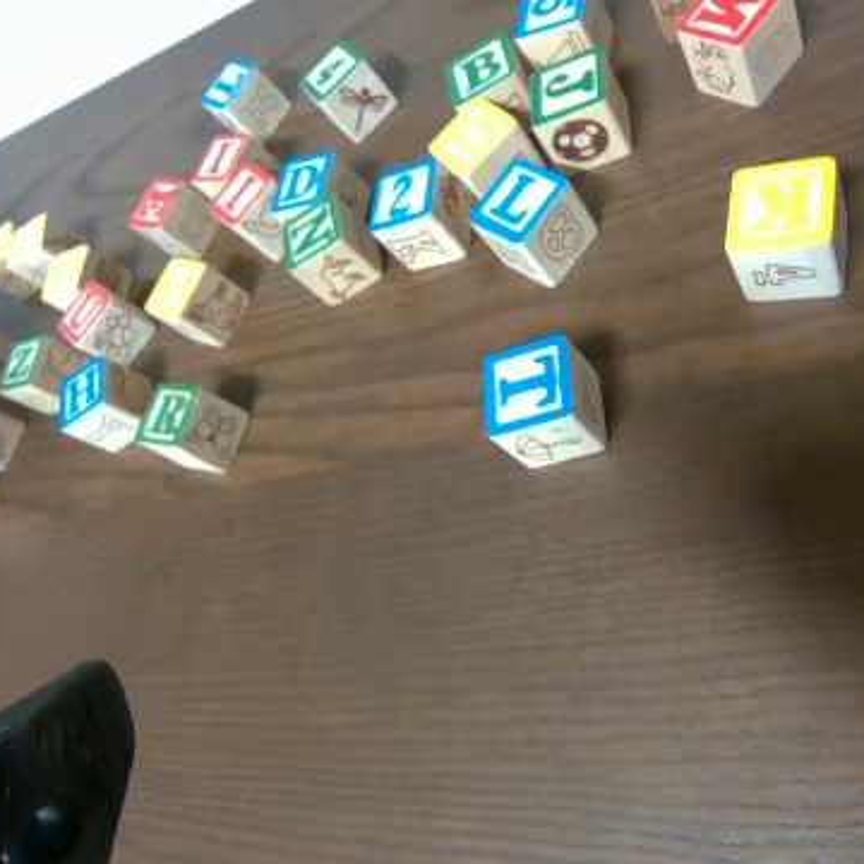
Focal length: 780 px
With y measured downward from the top of the image, whose center has the lower y number, the blue-faced cube at column 543, row 406 or the wooden cube at column 788, row 231?
the wooden cube

Seen from the camera, does reaching the blue-faced cube at column 543, row 406 from its left put the hand between the wooden cube at column 788, row 231 and the blue-faced cube at column 543, row 406?
no

Suppose the wooden cube at column 788, row 231 leans over sideways onto the blue-faced cube at column 543, row 406. Which side of the wooden cube at column 788, row 231 should be propped, left or right, camera's view?
left

A horizontal line sweeps down the photo from the top edge. Which of the wooden cube at column 788, row 231 or the blue-faced cube at column 543, row 406 does it touch first?
the wooden cube

